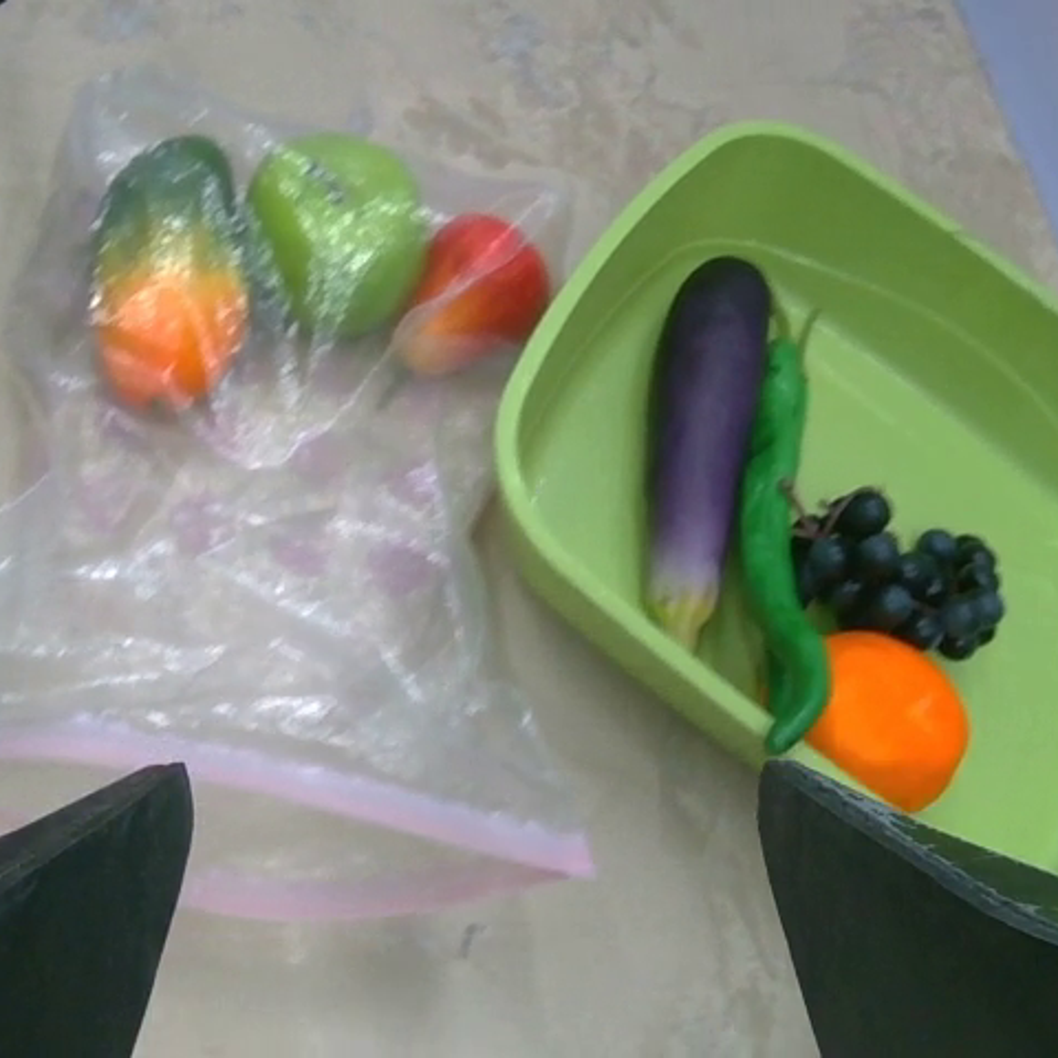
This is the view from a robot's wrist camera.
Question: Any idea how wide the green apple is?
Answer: 6.5 cm.

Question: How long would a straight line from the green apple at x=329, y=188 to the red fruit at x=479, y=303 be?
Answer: 7.6 cm.

